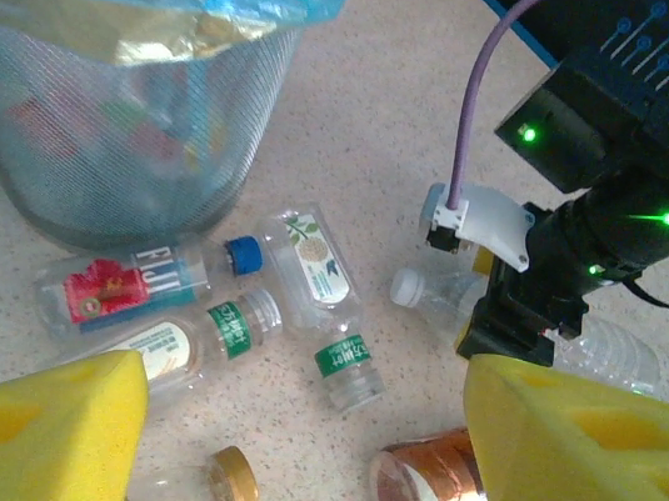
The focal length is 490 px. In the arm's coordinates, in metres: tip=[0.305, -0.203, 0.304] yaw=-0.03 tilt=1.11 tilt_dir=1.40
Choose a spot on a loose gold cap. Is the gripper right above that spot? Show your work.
Loose gold cap: pixel (233, 474)
Where the gripper would land: (189, 494)
Error right in the image ~ 0.023 m
Error up in the image ~ 0.010 m
Image right, in the arm's axes = (cos(yaw), sin(yaw)) = (cos(-0.03), sin(-0.03)) = (1.000, -0.030)
Image up, in the arm's axes = (-sin(yaw), cos(yaw)) = (0.030, 1.000)
Move = error right * image right + error up * image up = 0.023 * (1.000, -0.030) + 0.010 * (0.030, 1.000) = (0.023, 0.009) m
Target = tip + move = (0.305, -0.203) + (0.023, 0.009) = (0.328, -0.194) m
Length of the move = sqrt(0.023**2 + 0.009**2) = 0.025 m
Lined up (within 0.02 m)? 0.025 >= 0.02, so no
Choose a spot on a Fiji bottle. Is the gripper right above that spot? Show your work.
Fiji bottle: pixel (129, 287)
Where the gripper would land: (189, 494)
Error right in the image ~ -0.061 m
Error up in the image ~ 0.118 m
Image right, in the arm's axes = (cos(yaw), sin(yaw)) = (cos(-0.03), sin(-0.03)) = (1.000, -0.030)
Image up, in the arm's axes = (-sin(yaw), cos(yaw)) = (0.030, 1.000)
Move = error right * image right + error up * image up = -0.061 * (1.000, -0.030) + 0.118 * (0.030, 1.000) = (-0.057, 0.120) m
Target = tip + move = (0.305, -0.203) + (-0.057, 0.120) = (0.248, -0.083) m
Length of the move = sqrt((-0.057)**2 + 0.120**2) = 0.133 m
Lined up (within 0.02 m)? 0.133 >= 0.02, so no
